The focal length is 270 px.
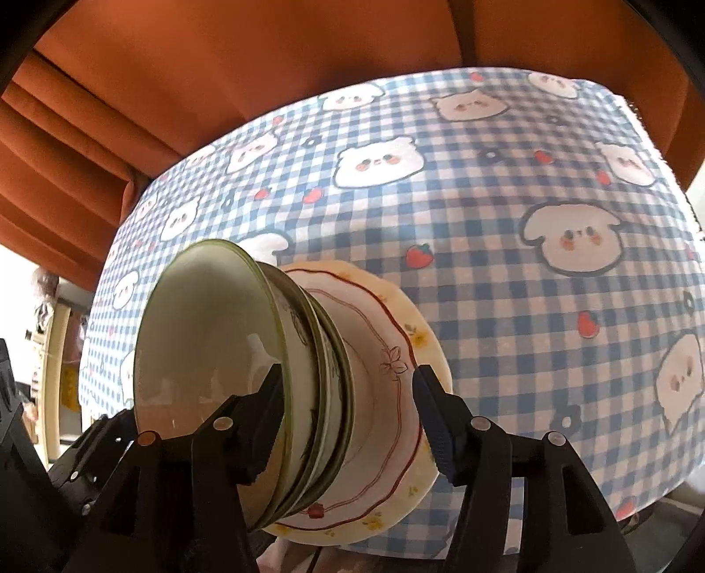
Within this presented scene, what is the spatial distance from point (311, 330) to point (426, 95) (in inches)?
14.63

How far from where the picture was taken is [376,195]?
0.816 feet

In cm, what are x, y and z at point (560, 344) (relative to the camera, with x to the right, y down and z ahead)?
(15.4, 3.0, 15.4)

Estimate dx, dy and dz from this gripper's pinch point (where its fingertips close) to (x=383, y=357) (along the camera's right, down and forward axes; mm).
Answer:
(17, -6, 20)

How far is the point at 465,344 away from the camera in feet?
0.59

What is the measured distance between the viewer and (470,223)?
207 mm

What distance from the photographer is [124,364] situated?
311mm

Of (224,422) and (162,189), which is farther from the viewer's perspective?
(162,189)

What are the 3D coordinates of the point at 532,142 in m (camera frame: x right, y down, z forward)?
(0.203, -0.179, 0.212)

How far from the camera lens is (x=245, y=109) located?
37.6 cm

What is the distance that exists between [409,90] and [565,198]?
0.27 meters

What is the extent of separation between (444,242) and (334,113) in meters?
0.28

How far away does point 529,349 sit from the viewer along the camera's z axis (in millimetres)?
162

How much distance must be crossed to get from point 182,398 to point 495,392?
0.685 feet

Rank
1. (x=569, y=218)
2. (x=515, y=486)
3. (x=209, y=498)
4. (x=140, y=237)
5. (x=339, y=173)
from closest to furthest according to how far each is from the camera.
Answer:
(x=209, y=498)
(x=515, y=486)
(x=569, y=218)
(x=339, y=173)
(x=140, y=237)

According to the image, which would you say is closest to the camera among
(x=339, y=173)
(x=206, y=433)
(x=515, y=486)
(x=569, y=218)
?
(x=206, y=433)

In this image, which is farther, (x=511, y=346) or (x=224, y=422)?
(x=511, y=346)

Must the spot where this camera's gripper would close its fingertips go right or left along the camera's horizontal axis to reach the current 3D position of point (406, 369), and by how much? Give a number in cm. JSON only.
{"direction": "right", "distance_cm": 2.9}

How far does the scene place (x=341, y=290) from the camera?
16.6 centimetres

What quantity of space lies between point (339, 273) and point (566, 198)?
0.23m

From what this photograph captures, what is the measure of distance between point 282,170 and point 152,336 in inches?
10.30

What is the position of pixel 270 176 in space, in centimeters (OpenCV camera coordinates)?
(-10.4, -16.4, 31.6)

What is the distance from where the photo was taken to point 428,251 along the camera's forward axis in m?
0.21

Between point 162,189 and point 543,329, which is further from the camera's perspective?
point 162,189

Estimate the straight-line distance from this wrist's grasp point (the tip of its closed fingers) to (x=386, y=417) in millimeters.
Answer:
33

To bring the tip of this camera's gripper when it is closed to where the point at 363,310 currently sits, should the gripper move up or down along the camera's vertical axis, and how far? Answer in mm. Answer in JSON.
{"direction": "up", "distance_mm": 32}

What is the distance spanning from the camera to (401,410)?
13.6cm
